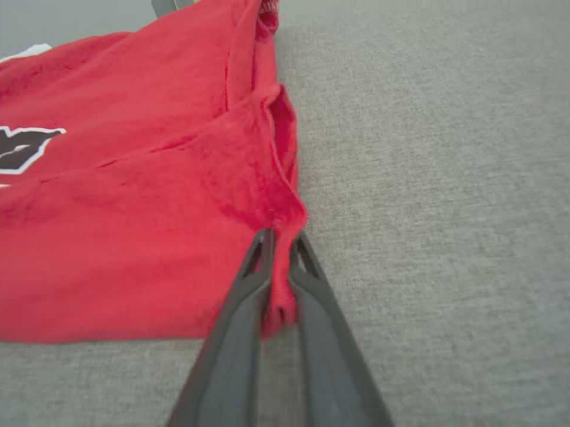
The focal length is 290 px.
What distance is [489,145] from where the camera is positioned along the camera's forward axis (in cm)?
13.2

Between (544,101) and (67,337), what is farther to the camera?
(544,101)

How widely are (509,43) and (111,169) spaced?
241 mm

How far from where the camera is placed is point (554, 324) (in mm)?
91

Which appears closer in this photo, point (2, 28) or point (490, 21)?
point (490, 21)

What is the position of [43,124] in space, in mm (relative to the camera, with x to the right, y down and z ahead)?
(-148, -55, 168)

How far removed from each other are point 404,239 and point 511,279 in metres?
0.035

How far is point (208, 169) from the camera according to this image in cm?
12.5

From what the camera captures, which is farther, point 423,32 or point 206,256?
point 423,32

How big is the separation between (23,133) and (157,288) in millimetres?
148

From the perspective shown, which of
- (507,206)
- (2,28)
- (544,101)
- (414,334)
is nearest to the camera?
(414,334)

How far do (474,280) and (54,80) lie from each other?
28.4 cm

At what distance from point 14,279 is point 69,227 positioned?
0.027 meters

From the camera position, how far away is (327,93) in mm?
164

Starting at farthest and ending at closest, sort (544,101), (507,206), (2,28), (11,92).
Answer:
(2,28) → (11,92) → (544,101) → (507,206)

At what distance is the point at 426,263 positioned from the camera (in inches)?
4.08

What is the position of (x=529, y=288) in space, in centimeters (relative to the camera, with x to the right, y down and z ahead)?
(7.9, 2.4, 9.7)

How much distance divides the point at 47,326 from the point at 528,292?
0.543 feet

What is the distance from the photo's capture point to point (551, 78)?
6.24 inches

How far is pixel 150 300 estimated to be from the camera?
0.333ft

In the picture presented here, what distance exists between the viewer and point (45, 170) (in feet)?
0.464

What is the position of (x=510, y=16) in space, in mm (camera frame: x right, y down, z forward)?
(160, -140, 207)

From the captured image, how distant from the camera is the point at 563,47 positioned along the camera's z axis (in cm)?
17.7
